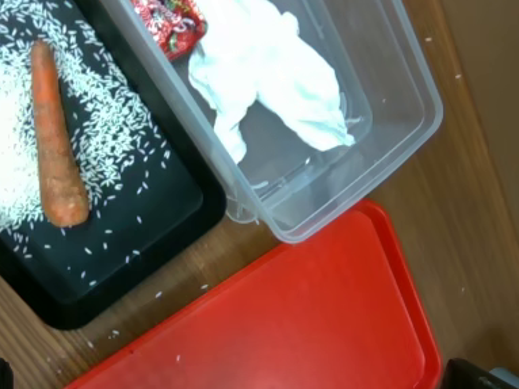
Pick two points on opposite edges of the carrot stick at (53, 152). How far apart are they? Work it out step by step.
Real span ≈ 12.9 cm
Edges: (31, 63), (71, 225)
Apparent span = √((71 - 31)² + (225 - 63)²) = 167 px
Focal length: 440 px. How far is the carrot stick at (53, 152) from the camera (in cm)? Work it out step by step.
Distance = focal length × real span / apparent span = 440 × 12.9 / 167 = 34.0 cm
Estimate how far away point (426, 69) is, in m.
0.358
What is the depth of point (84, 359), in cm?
41.4
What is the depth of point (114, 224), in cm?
39.6
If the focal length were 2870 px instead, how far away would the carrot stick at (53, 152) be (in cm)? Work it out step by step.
Distance = focal length × real span / apparent span = 2870 × 12.9 / 167 = 221.7 cm
